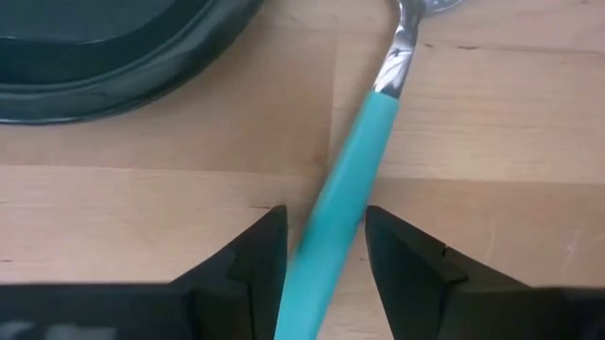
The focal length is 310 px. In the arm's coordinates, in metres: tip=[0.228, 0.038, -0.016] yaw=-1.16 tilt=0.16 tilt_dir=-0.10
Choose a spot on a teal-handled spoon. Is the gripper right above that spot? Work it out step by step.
Teal-handled spoon: at (354, 161)
Where the gripper would land: (331, 220)
Gap right in the image ≈ 0.006 m
Gap up in the image ≈ 0.023 m
Image right, in the arm's axes = (cos(yaw), sin(yaw)) = (cos(-1.16), sin(-1.16)) = (0.399, -0.917)
Image up, in the arm's axes = (-sin(yaw), cos(yaw)) = (0.917, 0.399)
Move = gap right · image right + gap up · image up = 0.006 · (0.399, -0.917) + 0.023 · (0.917, 0.399) = (0.023, 0.004) m
Goal = tip + move = (0.228, 0.038) + (0.023, 0.004) = (0.251, 0.042) m
Distance to move = √(0.023² + 0.004²) = 0.023 m
Lined up (within 0.02 m)? 0.023 ≥ 0.02, so no
